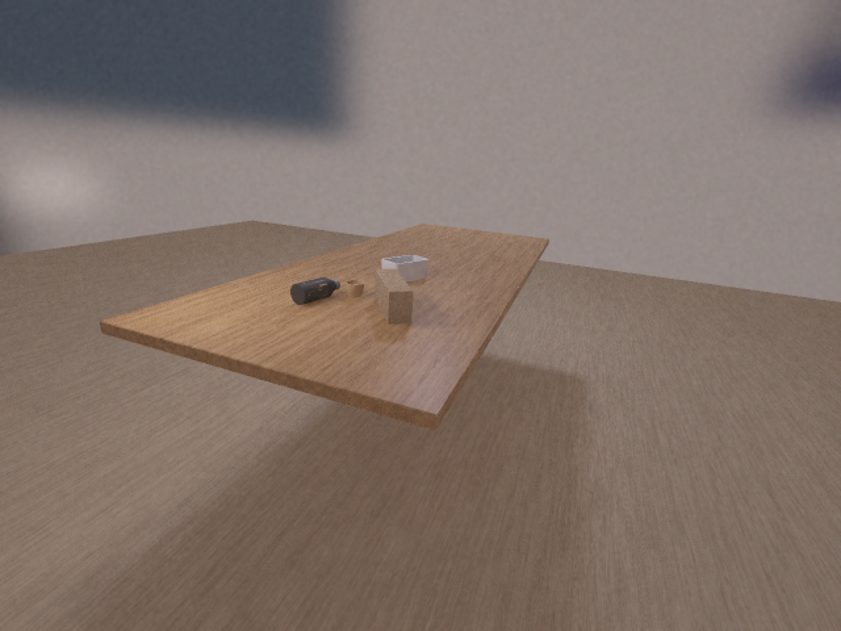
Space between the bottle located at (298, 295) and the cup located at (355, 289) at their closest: 1.6 centimeters
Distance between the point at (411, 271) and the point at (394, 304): 38.2 centimeters
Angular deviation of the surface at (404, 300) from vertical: 0 degrees
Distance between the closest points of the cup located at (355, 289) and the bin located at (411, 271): 15.2 centimeters
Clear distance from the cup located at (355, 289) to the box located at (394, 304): 3.1 centimeters
